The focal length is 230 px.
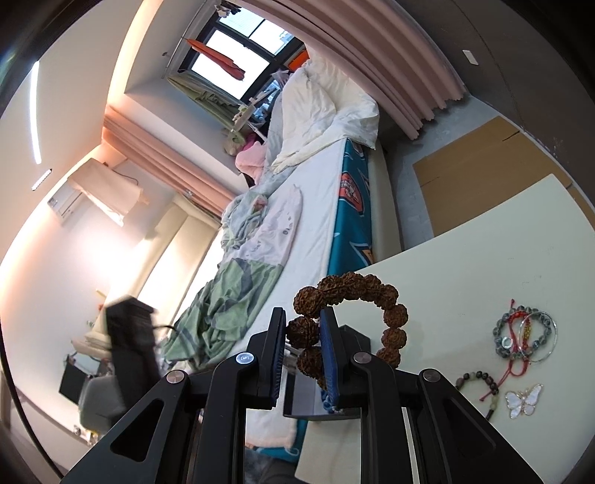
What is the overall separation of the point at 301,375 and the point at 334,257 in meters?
0.270

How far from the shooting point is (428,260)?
0.292 metres

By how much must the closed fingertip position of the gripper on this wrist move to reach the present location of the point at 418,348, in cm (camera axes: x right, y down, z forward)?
(14.0, 7.4, 10.3)

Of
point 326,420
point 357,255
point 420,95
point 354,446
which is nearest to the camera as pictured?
point 354,446

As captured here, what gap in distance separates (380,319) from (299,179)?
2.865ft

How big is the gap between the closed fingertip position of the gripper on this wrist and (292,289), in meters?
0.405

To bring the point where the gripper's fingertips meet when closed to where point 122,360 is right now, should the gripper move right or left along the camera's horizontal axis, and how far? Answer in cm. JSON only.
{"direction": "left", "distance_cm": 13.4}

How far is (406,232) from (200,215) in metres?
2.190

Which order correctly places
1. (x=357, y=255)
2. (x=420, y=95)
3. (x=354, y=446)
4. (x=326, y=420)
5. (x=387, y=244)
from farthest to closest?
(x=420, y=95)
(x=387, y=244)
(x=357, y=255)
(x=326, y=420)
(x=354, y=446)

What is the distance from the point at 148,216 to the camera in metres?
2.026

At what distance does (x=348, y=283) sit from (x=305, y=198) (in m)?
0.738

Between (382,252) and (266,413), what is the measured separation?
51.9 cm

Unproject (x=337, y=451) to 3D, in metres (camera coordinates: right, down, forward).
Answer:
(0.048, 0.251, 0.213)

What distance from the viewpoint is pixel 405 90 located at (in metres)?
1.038

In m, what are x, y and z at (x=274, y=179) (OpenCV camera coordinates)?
(-0.158, -0.463, 1.326)

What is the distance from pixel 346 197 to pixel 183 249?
80.28 inches

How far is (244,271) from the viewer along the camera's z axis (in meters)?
0.709

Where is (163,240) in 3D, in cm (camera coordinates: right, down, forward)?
(-141.2, -16.5, 205.2)

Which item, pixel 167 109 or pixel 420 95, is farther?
pixel 167 109

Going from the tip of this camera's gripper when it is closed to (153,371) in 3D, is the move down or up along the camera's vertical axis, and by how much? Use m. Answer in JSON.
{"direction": "down", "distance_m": 0.061}

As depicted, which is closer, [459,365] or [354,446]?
[459,365]

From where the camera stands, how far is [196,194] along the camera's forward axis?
222.6 centimetres

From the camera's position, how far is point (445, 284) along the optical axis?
24.9 cm

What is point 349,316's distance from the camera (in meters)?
0.353

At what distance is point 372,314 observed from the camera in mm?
319

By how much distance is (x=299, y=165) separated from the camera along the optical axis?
1239mm

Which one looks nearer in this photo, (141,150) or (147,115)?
(147,115)
